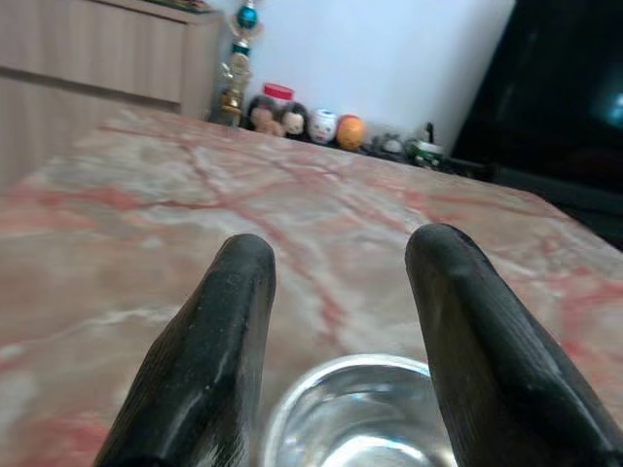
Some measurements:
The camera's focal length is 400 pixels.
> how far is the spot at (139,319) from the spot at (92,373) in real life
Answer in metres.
Around 0.052 m.
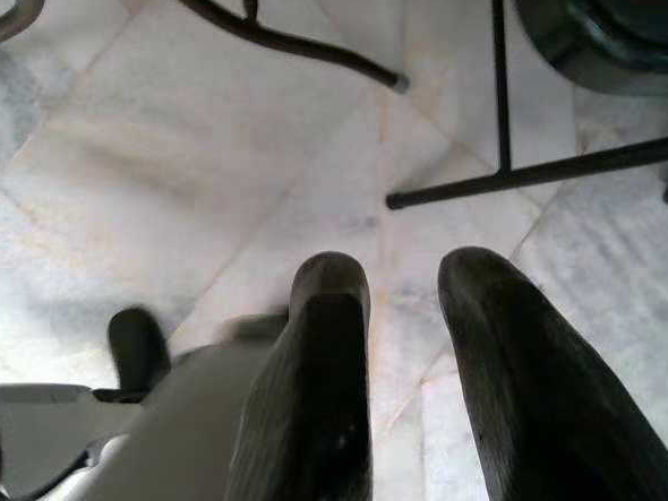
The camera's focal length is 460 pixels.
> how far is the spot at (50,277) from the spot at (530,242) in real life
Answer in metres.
Around 0.686 m.
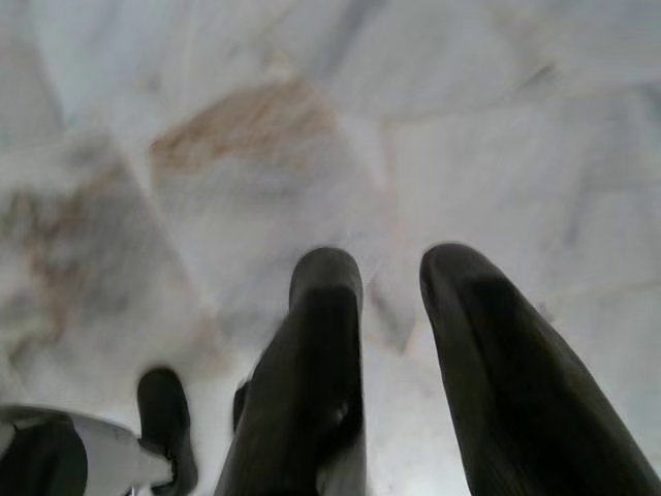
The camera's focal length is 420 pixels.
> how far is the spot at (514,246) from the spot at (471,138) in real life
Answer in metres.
Around 0.184 m.
